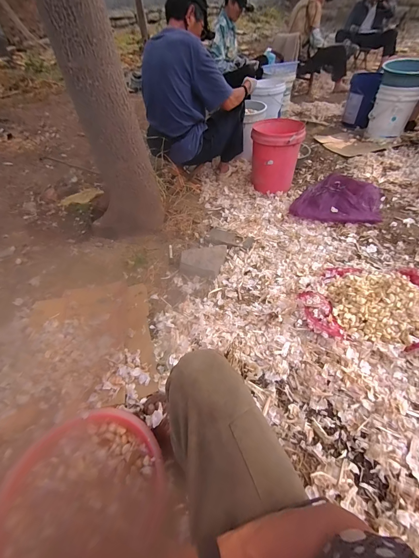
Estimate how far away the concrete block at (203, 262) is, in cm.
132.5
